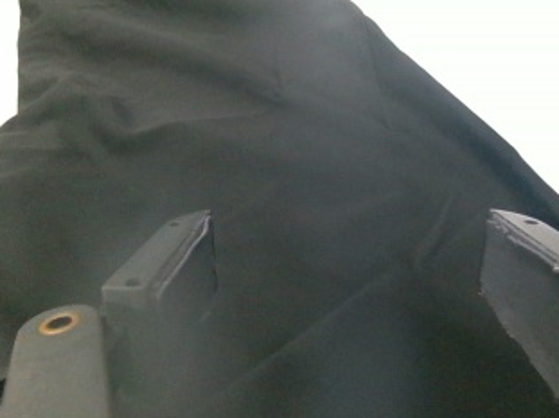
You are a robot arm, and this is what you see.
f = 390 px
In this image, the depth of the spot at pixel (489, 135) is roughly 0.154 m.
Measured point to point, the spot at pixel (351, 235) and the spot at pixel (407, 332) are 0.039 m apart.
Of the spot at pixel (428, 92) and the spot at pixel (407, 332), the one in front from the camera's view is the spot at pixel (407, 332).
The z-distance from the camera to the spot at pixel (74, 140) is 0.190 m.
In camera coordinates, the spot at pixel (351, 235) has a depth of 0.143 m.
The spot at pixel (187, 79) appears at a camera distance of 0.211 m.
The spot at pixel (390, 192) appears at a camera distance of 0.150 m.
